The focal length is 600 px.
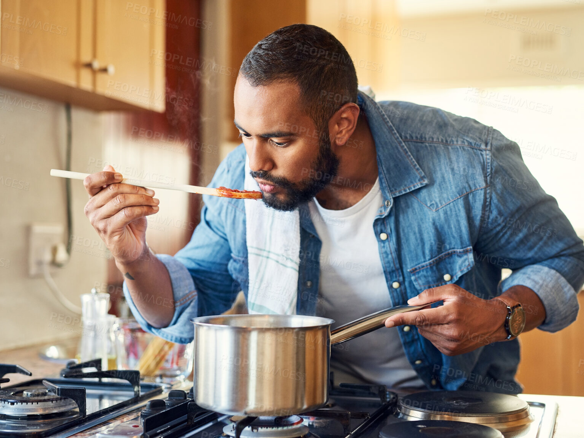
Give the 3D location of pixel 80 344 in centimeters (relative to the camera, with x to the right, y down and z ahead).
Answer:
(-53, 31, 151)

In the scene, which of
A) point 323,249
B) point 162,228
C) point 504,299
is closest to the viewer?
point 504,299

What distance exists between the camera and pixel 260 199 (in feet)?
3.97

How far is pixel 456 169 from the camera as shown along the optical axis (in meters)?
1.17

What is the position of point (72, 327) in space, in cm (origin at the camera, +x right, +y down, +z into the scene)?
(-63, 31, 174)

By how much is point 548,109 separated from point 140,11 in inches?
111

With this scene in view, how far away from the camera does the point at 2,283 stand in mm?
1498

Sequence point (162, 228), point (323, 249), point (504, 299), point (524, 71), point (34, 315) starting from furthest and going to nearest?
point (524, 71) → point (162, 228) → point (34, 315) → point (323, 249) → point (504, 299)

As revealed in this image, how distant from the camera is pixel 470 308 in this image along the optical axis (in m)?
0.98

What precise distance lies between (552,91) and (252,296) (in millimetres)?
3195

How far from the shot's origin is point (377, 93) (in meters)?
2.93

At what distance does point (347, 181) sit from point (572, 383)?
1.99 m

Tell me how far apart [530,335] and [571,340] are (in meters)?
0.17

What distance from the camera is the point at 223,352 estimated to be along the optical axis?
2.32ft

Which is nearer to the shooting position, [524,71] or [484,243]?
[484,243]

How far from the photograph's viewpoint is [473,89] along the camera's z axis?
3983 millimetres

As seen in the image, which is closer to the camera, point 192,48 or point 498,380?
point 498,380

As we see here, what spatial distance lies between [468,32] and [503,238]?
3.29 meters

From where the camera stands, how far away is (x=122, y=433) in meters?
0.77

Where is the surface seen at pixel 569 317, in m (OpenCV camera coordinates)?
(0.53, 0.19, 1.14)

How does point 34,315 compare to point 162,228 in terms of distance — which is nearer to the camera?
point 34,315

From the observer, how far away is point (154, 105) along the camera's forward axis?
1740 mm

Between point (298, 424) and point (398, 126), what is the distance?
2.27ft
